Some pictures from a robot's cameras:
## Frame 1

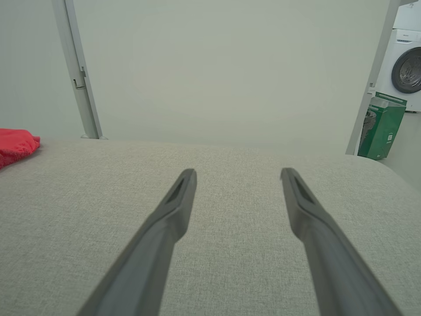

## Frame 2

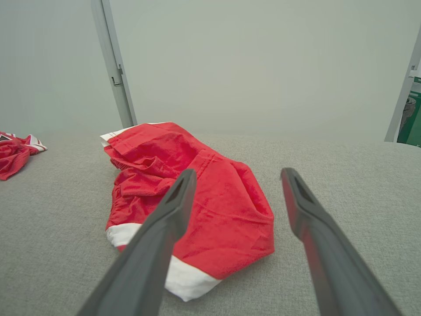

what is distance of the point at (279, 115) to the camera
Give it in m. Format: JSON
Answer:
{"result_m": 0.720}
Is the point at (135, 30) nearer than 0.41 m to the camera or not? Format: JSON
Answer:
{"result": false}
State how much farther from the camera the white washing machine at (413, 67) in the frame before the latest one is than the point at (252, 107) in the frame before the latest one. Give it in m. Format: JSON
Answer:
{"result_m": 1.511}
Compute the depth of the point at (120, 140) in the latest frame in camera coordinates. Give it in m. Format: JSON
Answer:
{"result_m": 0.329}
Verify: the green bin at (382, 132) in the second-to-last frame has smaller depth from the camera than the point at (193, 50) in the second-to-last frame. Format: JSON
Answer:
{"result": false}
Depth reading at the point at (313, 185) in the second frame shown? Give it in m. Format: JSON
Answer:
{"result_m": 0.298}
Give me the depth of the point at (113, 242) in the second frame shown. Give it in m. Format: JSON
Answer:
{"result_m": 0.221}
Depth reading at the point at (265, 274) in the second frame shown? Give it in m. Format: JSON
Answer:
{"result_m": 0.201}
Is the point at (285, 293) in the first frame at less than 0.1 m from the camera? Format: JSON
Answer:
{"result": false}
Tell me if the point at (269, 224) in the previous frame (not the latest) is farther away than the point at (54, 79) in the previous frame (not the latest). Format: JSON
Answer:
{"result": false}
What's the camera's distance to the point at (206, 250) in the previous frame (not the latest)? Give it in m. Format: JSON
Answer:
{"result_m": 0.238}
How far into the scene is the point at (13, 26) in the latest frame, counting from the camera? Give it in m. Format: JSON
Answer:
{"result_m": 0.788}
